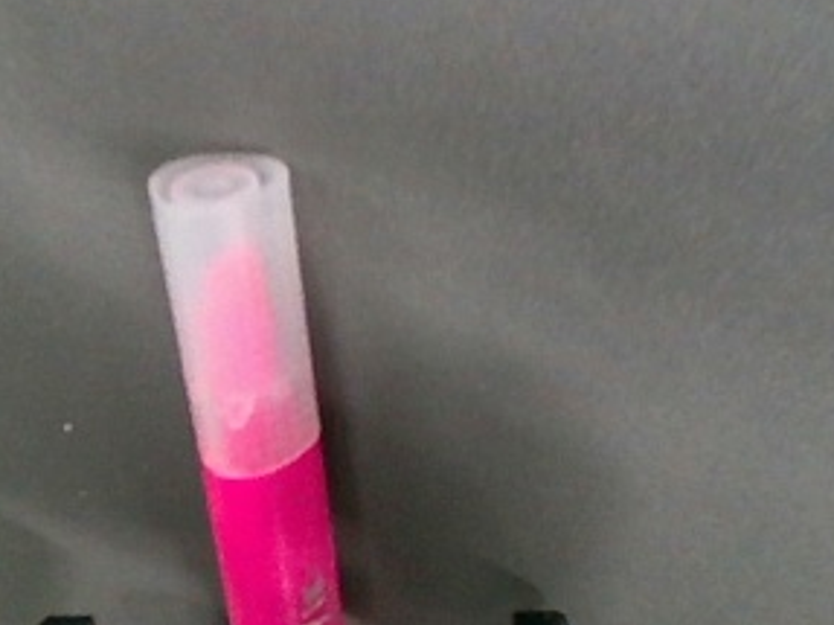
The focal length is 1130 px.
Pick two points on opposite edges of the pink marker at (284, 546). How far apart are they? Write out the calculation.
Real size ~ 1.5 cm
Edge pixels: (219, 556), (332, 540)
Size in the image = sqrt((332 - 219)**2 + (556 - 540)**2) = 114 px
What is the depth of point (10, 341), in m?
0.146
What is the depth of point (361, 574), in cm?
15.8
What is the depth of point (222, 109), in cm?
12.6
